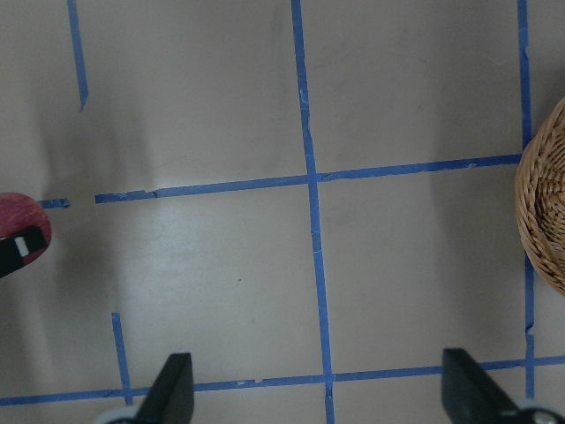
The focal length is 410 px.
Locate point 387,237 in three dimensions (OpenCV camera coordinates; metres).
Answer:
(0.118, 0.029, 0.467)

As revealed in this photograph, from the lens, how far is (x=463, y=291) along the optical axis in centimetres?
47.3

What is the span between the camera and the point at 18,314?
49.5 centimetres

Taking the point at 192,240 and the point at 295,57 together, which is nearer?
the point at 295,57

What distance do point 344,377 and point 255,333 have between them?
0.392 ft

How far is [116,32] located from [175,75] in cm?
7.8

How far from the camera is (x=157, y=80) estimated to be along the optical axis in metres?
0.45

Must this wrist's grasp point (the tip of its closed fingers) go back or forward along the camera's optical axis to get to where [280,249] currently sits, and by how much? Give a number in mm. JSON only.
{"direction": "forward", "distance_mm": 313}

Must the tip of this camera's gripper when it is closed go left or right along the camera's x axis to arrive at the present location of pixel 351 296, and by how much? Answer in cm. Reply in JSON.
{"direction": "right", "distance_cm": 6.7}

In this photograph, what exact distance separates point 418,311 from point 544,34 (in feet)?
1.08

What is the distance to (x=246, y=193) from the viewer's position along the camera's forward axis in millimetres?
465

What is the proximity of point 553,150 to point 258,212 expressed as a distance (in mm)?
322

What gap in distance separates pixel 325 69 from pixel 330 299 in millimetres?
258

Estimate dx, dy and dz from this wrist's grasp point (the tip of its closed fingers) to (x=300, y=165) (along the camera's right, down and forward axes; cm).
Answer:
(0.6, -11.0, 29.9)

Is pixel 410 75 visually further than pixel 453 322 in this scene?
No

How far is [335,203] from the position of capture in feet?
1.52

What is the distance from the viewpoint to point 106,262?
1.581 feet

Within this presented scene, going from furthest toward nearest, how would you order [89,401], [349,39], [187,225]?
[89,401], [187,225], [349,39]

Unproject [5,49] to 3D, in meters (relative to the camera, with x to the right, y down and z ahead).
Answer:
(-0.310, -0.181, 0.453)

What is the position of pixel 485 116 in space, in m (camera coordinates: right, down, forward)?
(0.219, -0.104, 0.446)

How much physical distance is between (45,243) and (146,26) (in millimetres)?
250

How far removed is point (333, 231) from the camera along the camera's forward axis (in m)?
0.47

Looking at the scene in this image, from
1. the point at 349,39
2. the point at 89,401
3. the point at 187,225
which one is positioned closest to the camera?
the point at 349,39

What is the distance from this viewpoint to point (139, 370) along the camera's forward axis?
49.9 centimetres

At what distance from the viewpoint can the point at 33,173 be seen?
47.1 centimetres

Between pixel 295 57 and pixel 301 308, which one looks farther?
pixel 301 308

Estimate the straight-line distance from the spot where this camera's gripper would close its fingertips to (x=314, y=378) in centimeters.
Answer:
36.3
